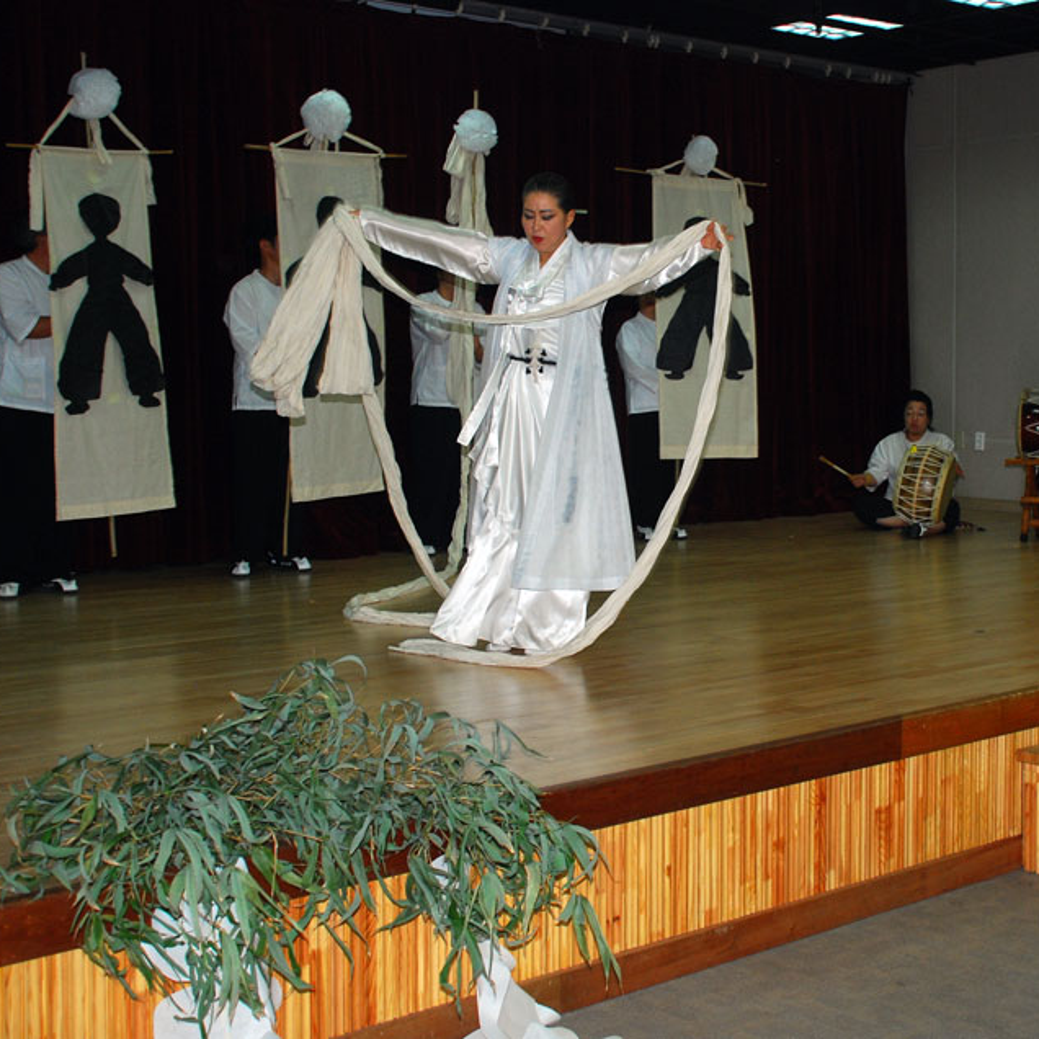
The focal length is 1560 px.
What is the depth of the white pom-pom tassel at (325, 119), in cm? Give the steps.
Edge pixels: (327, 88), (327, 143)
Actual size ~ 23.4 cm
Size in pixels = 143 - 88 = 55 px
Distance = focal length * actual size / size in pixels = 1560 * 23.4 / 55 = 663.7 cm
